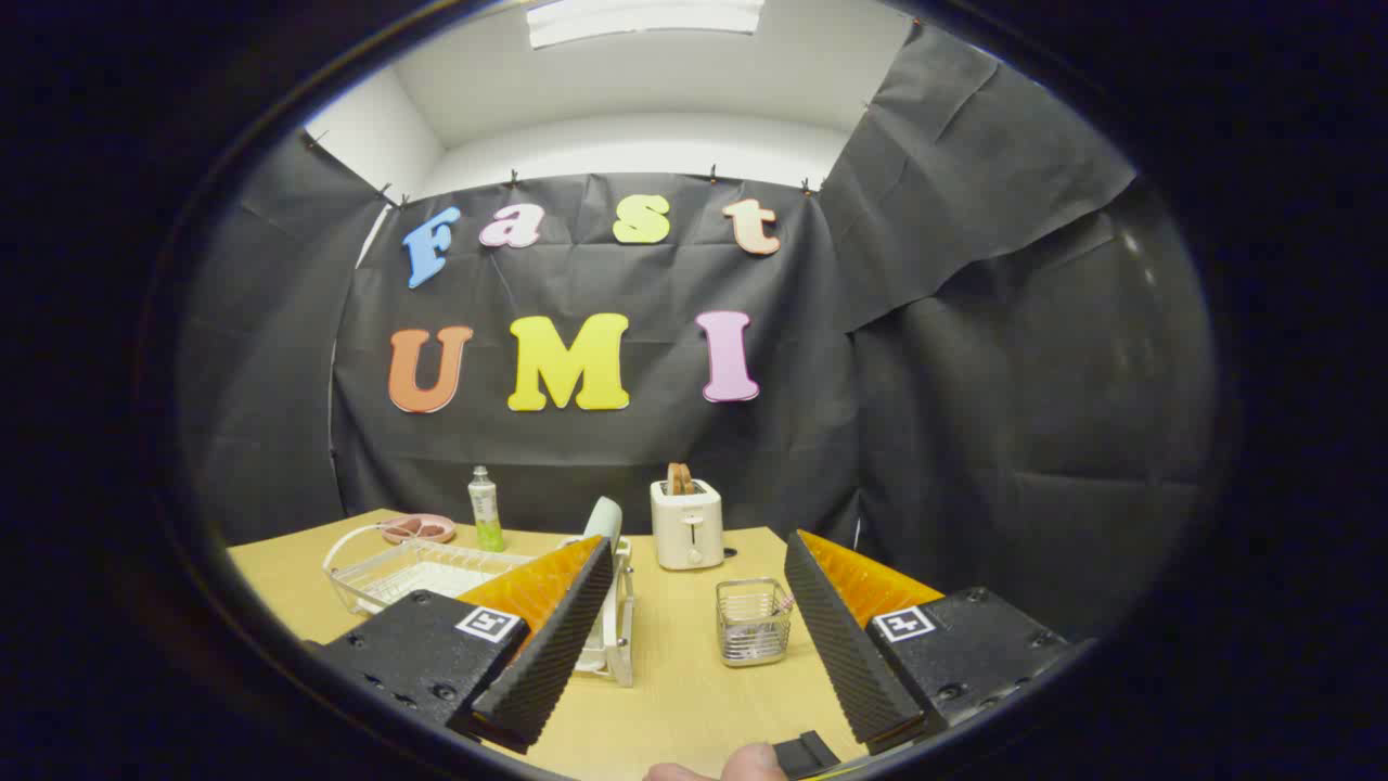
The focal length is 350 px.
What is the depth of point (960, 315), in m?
0.565
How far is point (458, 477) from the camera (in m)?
0.799
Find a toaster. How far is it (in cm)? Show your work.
Position in the image: (686, 524)
Endpoints: (653, 525), (722, 523)
Size in the image = sqrt((722 - 653)^2 + (525 - 523)^2) = 69 px
Actual size: about 12.2 cm
Distance = focal length * actual size / size in the image = 350 * 12.2 / 69 = 61.9 cm
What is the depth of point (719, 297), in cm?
106.8
